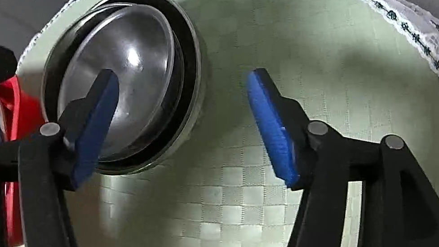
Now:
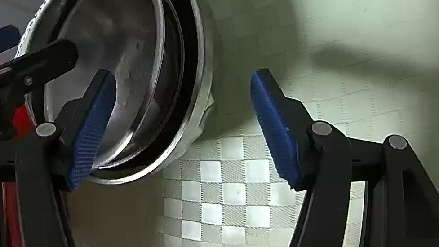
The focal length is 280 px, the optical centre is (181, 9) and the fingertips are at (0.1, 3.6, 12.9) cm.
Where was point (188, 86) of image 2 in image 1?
[185, 100]
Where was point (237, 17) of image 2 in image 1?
[223, 52]
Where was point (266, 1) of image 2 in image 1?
[248, 41]
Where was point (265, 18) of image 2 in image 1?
[246, 55]
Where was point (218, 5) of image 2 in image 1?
[210, 40]
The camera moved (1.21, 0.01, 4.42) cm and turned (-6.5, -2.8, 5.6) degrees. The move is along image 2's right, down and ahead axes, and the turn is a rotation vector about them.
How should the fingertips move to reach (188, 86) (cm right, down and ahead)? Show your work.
Match in image 1: (185, 100)
Lens distortion: too large to triangulate
Depth: about 13.1 cm
Right of the camera = (x - centre x) * depth / focal length = (188 - 181) * 13.1 / 280 = 0.3 cm
Down from the camera = (y - centre y) * depth / focal length = (86 - 9) * 13.1 / 280 = 3.6 cm
Offset = (right, down, depth) - fingertips = (0.3, 3.6, 13.1) - (0.1, 3.6, 12.9) = (0.2, 0.0, 0.2) cm
Is that point where the fingertips would close? yes
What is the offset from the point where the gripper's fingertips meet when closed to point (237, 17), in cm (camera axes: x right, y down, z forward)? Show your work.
Match in image 1: (223, 52)
Lens distortion: small
With the camera's turn undone = (223, 52) rotated by (6.5, 2.8, -5.6) degrees = (239, 15)
Parallax in x = 239 - 237 = 2 px, too small to triangulate
Depth: about 18.9 cm
Right of the camera = (x - centre x) * depth / focal length = (237 - 181) * 18.9 / 280 = 3.8 cm
Down from the camera = (y - centre y) * depth / focal length = (17 - 9) * 18.9 / 280 = 0.5 cm
Offset = (right, down, depth) - fingertips = (3.8, 0.5, 18.9) - (0.1, 3.6, 12.9) = (3.7, -3.1, 6.0) cm
Is that point where the fingertips would close? no
